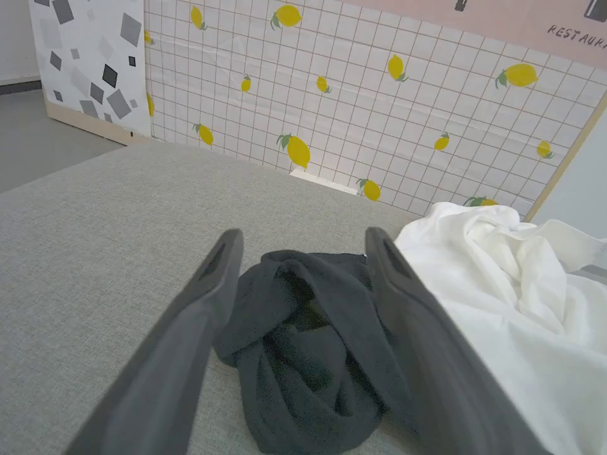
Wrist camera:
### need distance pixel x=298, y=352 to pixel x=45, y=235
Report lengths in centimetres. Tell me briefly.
roughly 25.4 centimetres

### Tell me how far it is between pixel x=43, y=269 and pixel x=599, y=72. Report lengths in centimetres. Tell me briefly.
It's about 99.6 centimetres.

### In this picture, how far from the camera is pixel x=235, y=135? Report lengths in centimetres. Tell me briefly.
98.8 centimetres.

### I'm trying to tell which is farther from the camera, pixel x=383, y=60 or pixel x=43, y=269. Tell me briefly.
Farther: pixel x=383, y=60

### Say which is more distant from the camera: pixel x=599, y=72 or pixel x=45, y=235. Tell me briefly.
Pixel x=599, y=72 is farther.

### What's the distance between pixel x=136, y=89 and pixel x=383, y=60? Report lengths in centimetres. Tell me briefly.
80.1 centimetres or so.

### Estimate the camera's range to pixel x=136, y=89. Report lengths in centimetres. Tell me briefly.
Looks like 100.6 centimetres.

